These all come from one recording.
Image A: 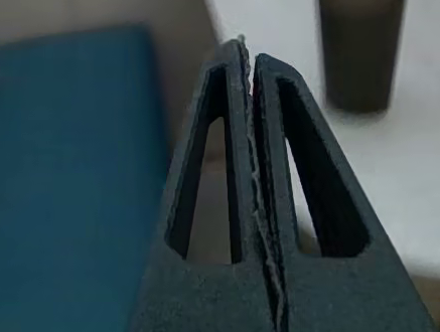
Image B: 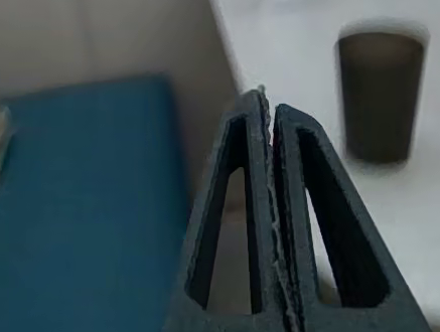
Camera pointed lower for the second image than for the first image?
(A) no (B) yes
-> (A)
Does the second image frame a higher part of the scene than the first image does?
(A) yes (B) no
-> (A)
